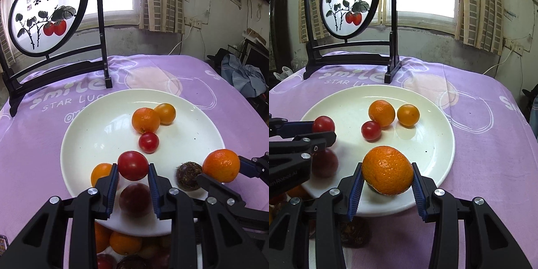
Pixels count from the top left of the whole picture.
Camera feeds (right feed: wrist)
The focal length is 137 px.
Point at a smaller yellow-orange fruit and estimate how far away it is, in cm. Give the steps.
Location: (408, 114)
Endpoints: (400, 107), (416, 123)
Size in the image = √((416 − 400)² + (123 − 107)²) = 23 px
Physical size ≈ 3.9 cm
Depth = focal length × physical size ÷ size in the image = 137 × 3.9 ÷ 23 = 23.2 cm
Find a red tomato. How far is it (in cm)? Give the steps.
Location: (371, 130)
Endpoints: (368, 121), (374, 141)
Size in the image = √((374 − 368)² + (141 − 121)²) = 21 px
Physical size ≈ 3.3 cm
Depth = focal length × physical size ÷ size in the image = 137 × 3.3 ÷ 21 = 21.5 cm
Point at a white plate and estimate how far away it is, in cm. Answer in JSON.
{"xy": [347, 104], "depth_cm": 27.6}
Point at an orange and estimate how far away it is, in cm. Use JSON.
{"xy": [387, 170], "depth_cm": 9.3}
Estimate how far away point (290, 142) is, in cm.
8.8
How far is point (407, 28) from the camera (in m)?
0.768
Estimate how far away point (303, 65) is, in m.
1.170
